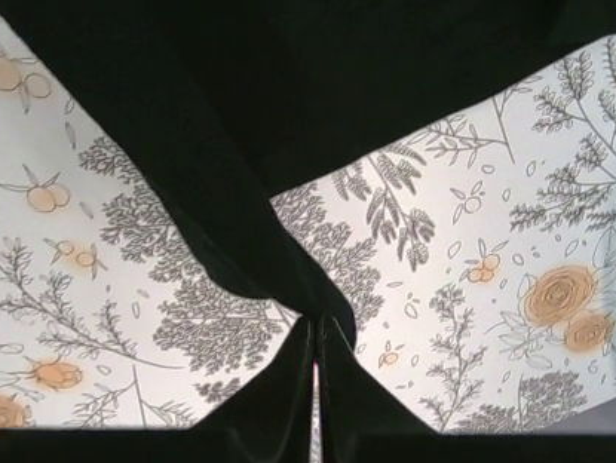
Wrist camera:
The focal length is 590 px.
Range to the white floral-print tablecloth at column 23, row 253? Measure in m. A rough figure will do. Number only.
0.23
Range to point column 79, row 180? Measure in m. A rough figure will do. Number only.
0.22
Range to point column 395, row 273? Measure in m. A rough figure will do. Number only.
0.27
Range to point column 269, row 155? Measure in m. A rough figure will do. Number only.
0.22
